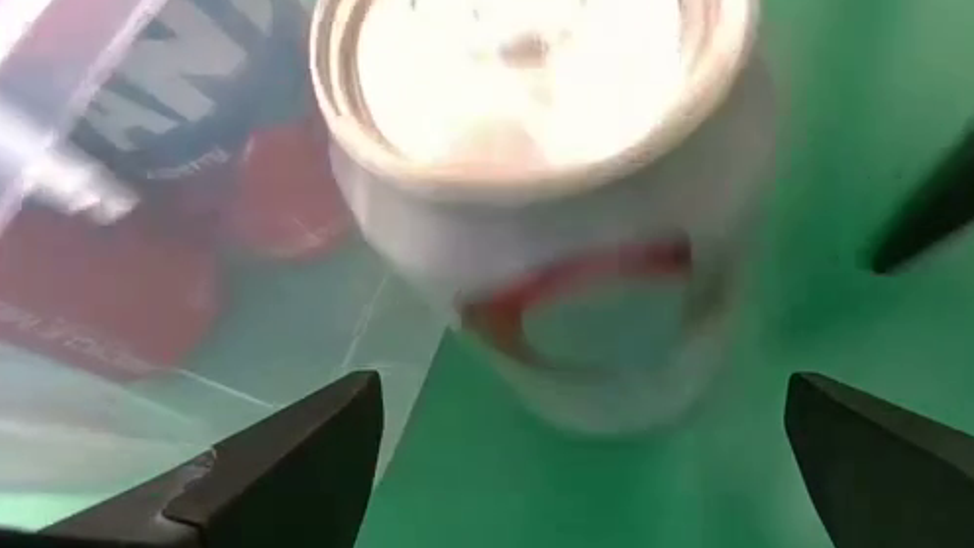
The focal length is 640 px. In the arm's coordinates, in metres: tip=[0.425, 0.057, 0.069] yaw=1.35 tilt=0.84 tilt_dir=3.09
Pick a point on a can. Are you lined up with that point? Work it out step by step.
Can: at (544, 185)
Where the gripper would land if lowered straight down: (615, 471)
Offset right in the picture ≈ 0.001 m
Offset up in the picture ≈ 0.008 m
Picture right, in the arm's axes = (cos(yaw), sin(yaw)) = (cos(1.35), sin(1.35)) = (0.219, 0.976)
Picture up, in the arm's axes = (-sin(yaw), cos(yaw)) = (-0.976, 0.219)
Move = offset right * picture right + offset up * picture up = 0.001 * (0.219, 0.976) + 0.008 * (-0.976, 0.219) = (-0.008, 0.003) m
New position = tip + move = (0.425, 0.057) + (-0.008, 0.003) = (0.417, 0.060) m
Length of the move = sqrt((-0.008)^2 + 0.003^2) = 0.009 m
Lined up (within 0.02 m)? 0.009 < 0.02, so yes
